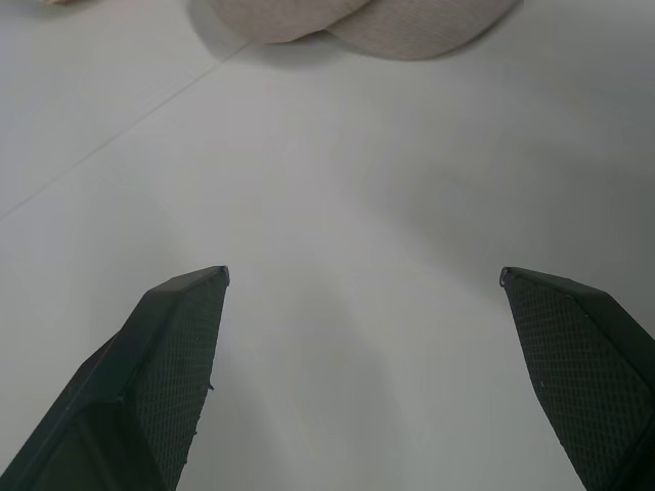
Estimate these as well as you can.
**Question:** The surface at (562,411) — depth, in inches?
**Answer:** 3.0 in

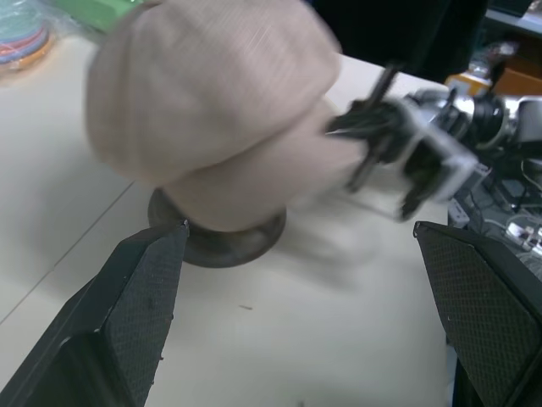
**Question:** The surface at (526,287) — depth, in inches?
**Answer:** 2.5 in

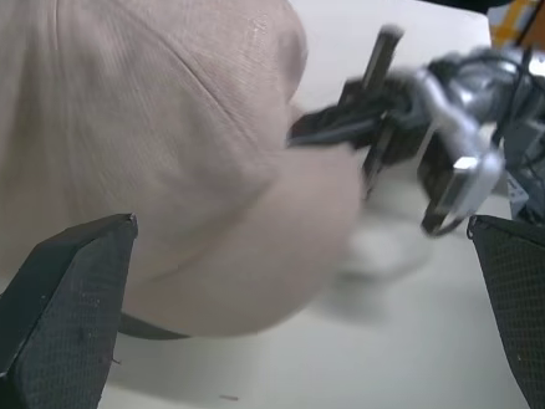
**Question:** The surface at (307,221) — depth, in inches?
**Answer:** 9.7 in

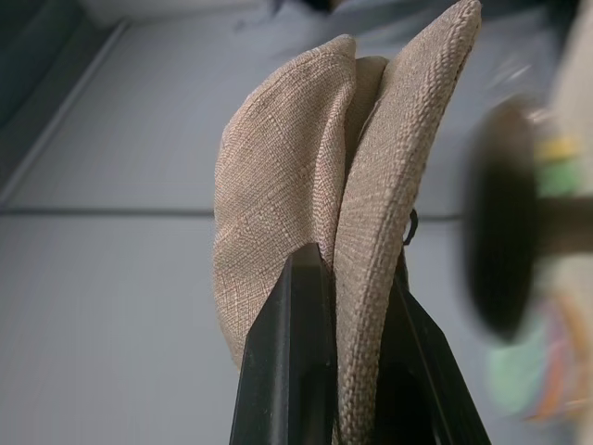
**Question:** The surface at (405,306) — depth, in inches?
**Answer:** 2.7 in

